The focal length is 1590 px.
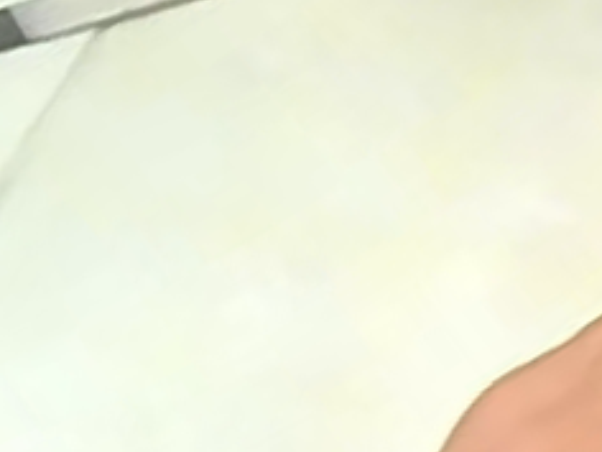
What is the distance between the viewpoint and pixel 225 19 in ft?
1.450

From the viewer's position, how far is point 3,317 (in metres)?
0.375

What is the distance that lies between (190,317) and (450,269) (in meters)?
0.065

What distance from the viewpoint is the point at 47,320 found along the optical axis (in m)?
0.378

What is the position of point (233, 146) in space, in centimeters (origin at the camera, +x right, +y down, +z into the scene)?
(-1.8, -2.0, 41.1)

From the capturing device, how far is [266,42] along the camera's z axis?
1.430ft

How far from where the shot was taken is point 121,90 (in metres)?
0.423

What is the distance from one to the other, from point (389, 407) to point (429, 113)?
0.279ft

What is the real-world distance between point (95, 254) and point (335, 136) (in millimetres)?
71

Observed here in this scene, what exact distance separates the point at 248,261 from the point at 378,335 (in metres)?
0.037

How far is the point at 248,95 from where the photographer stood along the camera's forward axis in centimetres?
42.3

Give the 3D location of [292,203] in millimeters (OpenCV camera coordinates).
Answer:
(-2, -6, 402)

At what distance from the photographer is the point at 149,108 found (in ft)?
1.374

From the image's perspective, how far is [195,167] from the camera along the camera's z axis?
408 mm

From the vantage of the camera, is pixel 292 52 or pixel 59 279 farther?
pixel 292 52

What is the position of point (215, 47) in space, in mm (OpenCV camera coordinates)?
(-24, -49, 435)

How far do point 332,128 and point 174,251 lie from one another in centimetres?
5.6

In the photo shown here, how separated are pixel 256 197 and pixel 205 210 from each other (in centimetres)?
1.3

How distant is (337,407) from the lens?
378 millimetres
